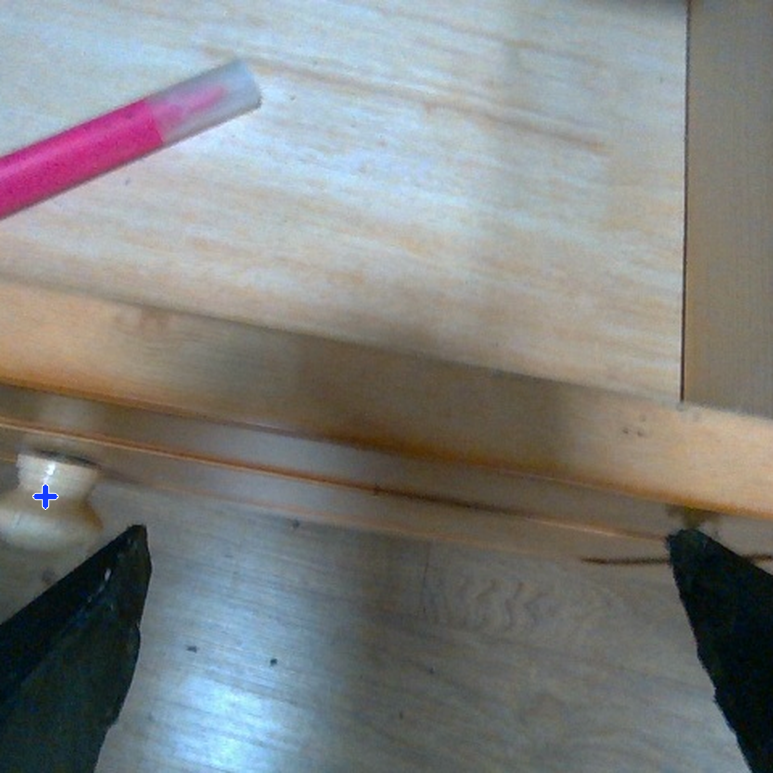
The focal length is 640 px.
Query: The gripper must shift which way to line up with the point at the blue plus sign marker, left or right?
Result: Left.
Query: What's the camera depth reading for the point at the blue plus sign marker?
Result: 14.0 centimeters.
